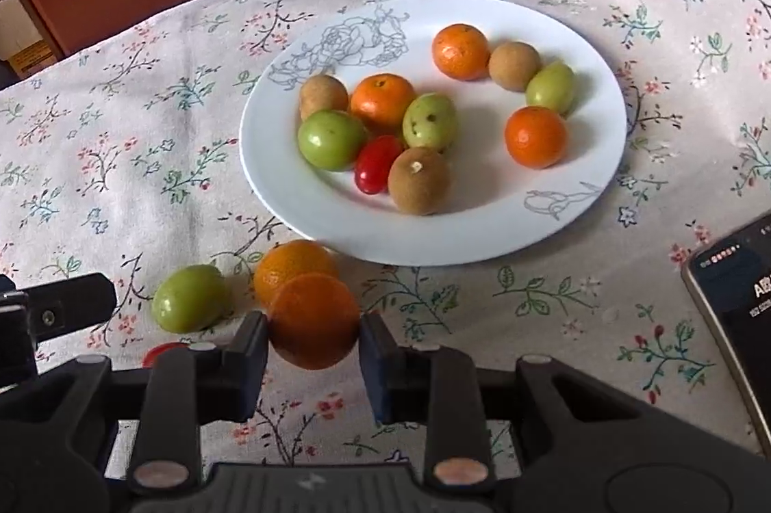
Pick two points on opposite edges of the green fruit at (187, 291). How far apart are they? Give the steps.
True span ≈ 2.8 cm
Edge pixels: (178, 269), (204, 329)
Apparent span = √((204 - 178)² + (329 - 269)²) = 65 px
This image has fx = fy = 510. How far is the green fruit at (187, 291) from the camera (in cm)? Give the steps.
Depth = focal length × true span / apparent span = 510 × 2.8 / 65 = 22.0 cm
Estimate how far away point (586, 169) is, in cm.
20.4
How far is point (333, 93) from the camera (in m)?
0.256
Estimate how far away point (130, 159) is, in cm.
30.3
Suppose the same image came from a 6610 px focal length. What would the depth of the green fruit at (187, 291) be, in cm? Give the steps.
Depth = focal length × true span / apparent span = 6610 × 2.8 / 65 = 284.7 cm
